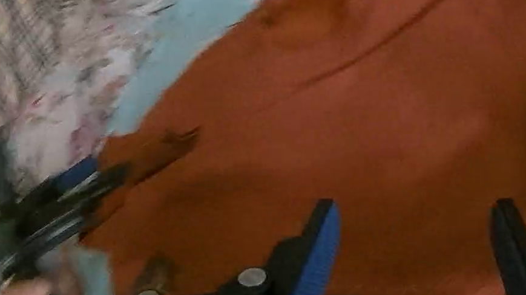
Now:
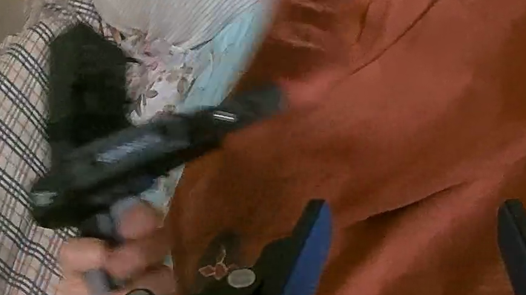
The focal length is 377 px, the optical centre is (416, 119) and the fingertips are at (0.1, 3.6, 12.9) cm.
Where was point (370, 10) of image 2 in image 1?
[351, 0]
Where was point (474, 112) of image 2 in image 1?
[491, 171]
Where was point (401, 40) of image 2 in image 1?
[387, 45]
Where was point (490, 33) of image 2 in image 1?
[516, 65]
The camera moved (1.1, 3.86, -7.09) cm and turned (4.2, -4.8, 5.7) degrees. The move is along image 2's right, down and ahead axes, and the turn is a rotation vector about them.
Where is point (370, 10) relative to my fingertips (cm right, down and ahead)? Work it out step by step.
Same point in image 1: (351, 0)
Lens distortion: small
Without the rotation = (351, 0) rotated by (-4.2, 4.8, -5.7) degrees = (374, 36)
Disparity in y = 36 - 10 = 26 px
Pixels from centre = 36 - 119 = -83 px
Depth = (focal length * move down - pixels from centre * move ahead) / disparity = (377 * 3.86 - (-83) * (-7.09)) / 26 = (1455.22 - 588.47) / 26 = 866.75 / 26 = 33.3 cm
Right of the camera ≈ -4.2 cm
Down from the camera ≈ -9.9 cm
Offset = (right, down, depth) - fingertips = (-4.2, -9.9, 33.3) - (0.1, 3.6, 12.9) = (-4.3, -13.5, 20.4) cm
Between the fingers? no
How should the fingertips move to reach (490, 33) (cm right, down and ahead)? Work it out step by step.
Same point in image 1: (516, 65)
Lens distortion: small
Without the rotation = (516, 65) rotated by (-4.2, 4.8, -5.7) degrees = (545, 81)
Disparity in x = 545 - 490 = 55 px
Pixels from centre = 545 - 416 = 129 px
Depth = (focal length * move right - pixels from centre * move ahead) / disparity = (377 * 1.1 - 129 * (-7.09)) / 55 = (414.7 - (-914.61)) / 55 = 1329.31 / 55 = 24.2 cm
Right of the camera ≈ 4.9 cm
Down from the camera ≈ -5.7 cm
Offset = (right, down, depth) - fingertips = (4.9, -5.7, 24.2) - (0.1, 3.6, 12.9) = (4.8, -9.3, 11.3) cm
Between the fingers? no
